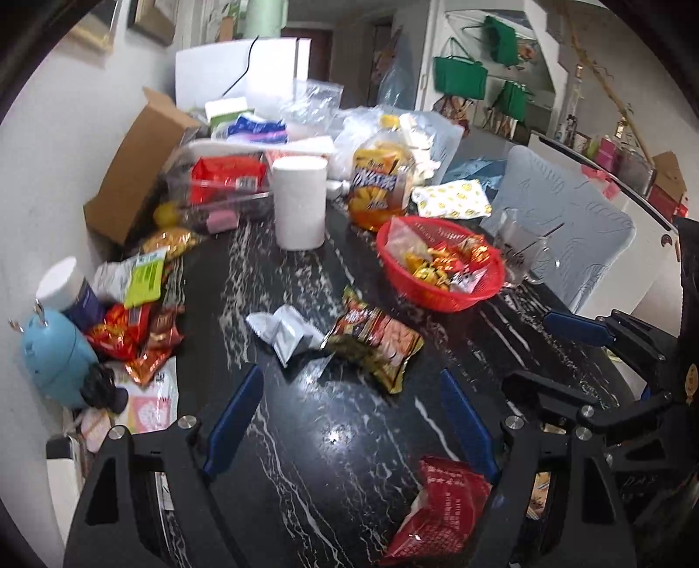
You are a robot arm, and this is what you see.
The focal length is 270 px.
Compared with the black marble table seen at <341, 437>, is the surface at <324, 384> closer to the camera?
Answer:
No.
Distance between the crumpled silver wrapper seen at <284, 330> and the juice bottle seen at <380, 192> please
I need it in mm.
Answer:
273 millimetres.
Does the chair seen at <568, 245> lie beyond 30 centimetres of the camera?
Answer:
Yes.
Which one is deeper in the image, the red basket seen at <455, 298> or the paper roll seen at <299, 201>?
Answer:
The paper roll.
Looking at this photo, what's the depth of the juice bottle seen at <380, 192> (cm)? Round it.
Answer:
40 centimetres.
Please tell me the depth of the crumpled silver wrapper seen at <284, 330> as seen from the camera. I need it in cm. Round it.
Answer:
25 centimetres.
